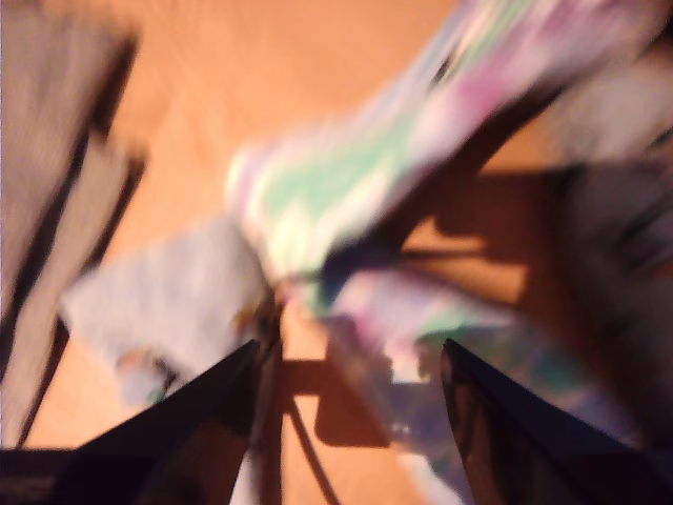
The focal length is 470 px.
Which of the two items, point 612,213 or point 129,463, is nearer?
point 129,463

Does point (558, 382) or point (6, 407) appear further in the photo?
point (6, 407)

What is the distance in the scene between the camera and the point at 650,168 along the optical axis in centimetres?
16.3

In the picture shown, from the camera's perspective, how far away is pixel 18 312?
0.635ft

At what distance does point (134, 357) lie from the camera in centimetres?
18.4

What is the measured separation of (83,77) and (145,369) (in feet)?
0.428

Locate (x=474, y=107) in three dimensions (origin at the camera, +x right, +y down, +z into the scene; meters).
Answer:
(0.039, -0.044, 0.144)

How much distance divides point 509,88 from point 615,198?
54 mm

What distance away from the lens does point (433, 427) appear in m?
0.167

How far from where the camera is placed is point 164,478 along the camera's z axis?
3.04 inches

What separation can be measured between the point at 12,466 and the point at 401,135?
121mm

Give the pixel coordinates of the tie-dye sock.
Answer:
(358, 178)

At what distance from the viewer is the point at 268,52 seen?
0.208 m

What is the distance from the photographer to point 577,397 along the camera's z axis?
158 mm

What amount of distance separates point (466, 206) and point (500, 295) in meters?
0.039

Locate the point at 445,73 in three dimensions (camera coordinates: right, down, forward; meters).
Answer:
(0.041, -0.073, 0.193)

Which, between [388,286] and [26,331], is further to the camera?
[26,331]

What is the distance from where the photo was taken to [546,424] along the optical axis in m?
0.087
